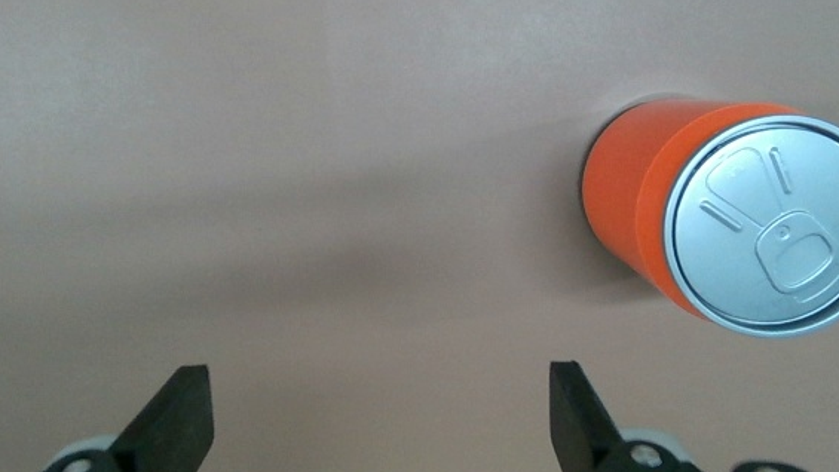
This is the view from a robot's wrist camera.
end effector to the orange can axial:
9.8 in
the grey pull-tab lid horizontal side vs hand:
right
gripper advance needed to reach the grey pull-tab lid:
9.8 in
TCP lateral offset to the orange can:
right by 9.9 in
